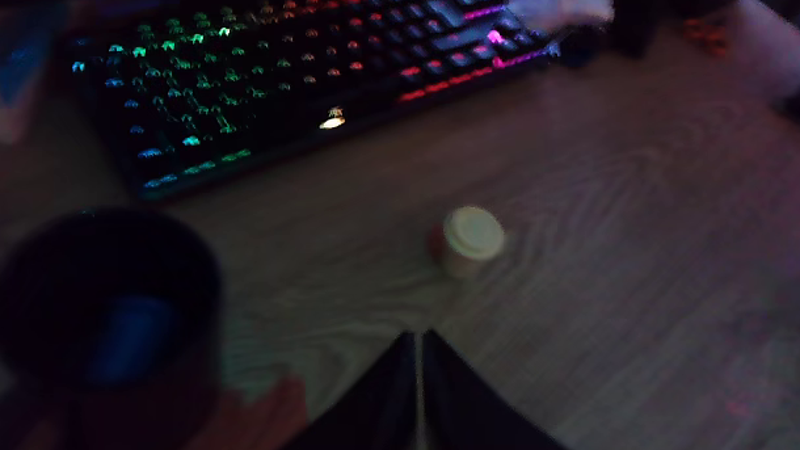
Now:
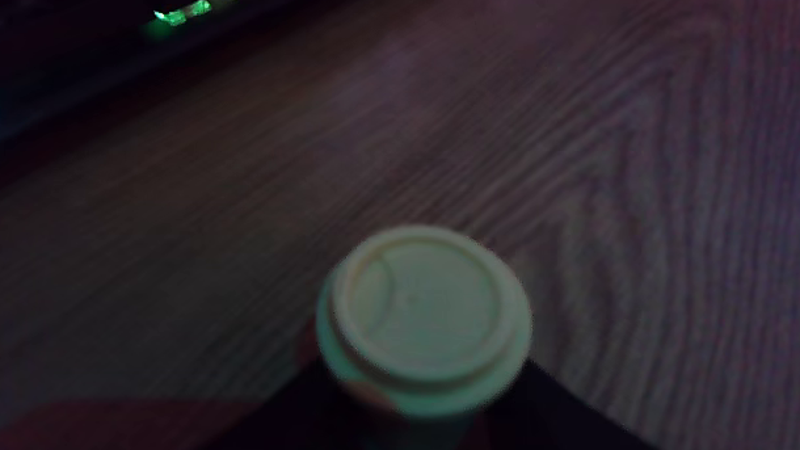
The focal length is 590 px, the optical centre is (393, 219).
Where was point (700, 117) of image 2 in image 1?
[618, 198]
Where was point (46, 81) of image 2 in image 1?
[362, 115]
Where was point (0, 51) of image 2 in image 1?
[353, 102]
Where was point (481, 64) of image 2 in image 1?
[529, 144]
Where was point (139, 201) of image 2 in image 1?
[378, 166]
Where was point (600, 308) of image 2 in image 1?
[534, 256]
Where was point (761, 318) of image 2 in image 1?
[593, 278]
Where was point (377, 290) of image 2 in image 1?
[463, 220]
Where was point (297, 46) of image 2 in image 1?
[448, 111]
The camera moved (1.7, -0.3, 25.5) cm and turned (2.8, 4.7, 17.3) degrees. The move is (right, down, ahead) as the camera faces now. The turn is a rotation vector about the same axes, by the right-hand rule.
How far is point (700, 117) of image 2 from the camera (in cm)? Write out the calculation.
Match in image 1: (618, 198)
Lens distortion: small
With the camera's turn undone = (618, 198) rotated by (-2.8, -4.7, -17.3) degrees = (553, 170)
Disparity in x = 553 − 700 = -147 px
Pixels from centre = 553 − 393 = 160 px
Depth = (focal length × move right − pixels from centre × move ahead) ÷ disparity = (590 × 1.7 − 160 × 25.5) ÷ (-147) = (1003 − 4080) ÷ (-147) = -3077 ÷ (-147) = 20.9 cm
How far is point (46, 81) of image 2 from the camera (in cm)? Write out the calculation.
Match in image 1: (362, 115)
Lens distortion: small
With the camera's turn undone = (362, 115) rotated by (-2.8, -4.7, -17.3) degrees = (289, 164)
Disparity in x = 289 − 46 = 243 px
Pixels from centre = 289 − 393 = -104 px
Depth = (focal length × move right − pixels from centre × move ahead) ÷ disparity = (590 × 1.7 − (-104) × 25.5) ÷ 243 = (1003 − (-2652)) ÷ 243 = 3655 ÷ 243 = 15.0 cm
